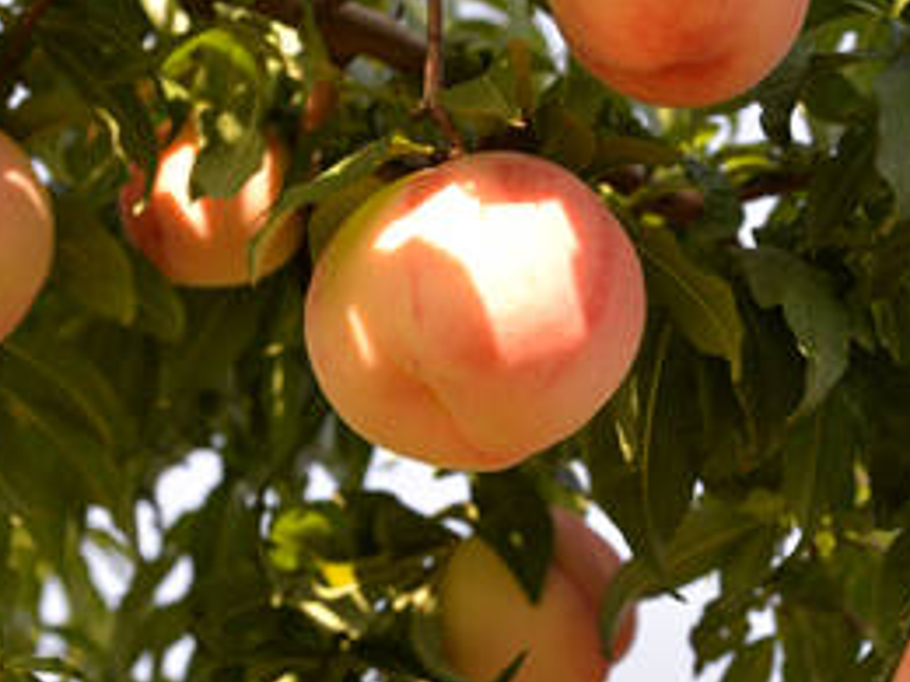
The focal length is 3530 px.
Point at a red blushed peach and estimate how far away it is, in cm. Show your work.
Location: (474, 313)
Endpoints: (316, 372), (631, 246)
Apparent size = √((631 − 316)² + (372 − 246)²) = 339 px
Physical size ≈ 7.8 cm
Distance = focal length × physical size / apparent size = 3530 × 7.8 / 339 = 81.2 cm
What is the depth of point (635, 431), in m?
0.94
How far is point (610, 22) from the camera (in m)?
0.84
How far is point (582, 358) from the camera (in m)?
0.81
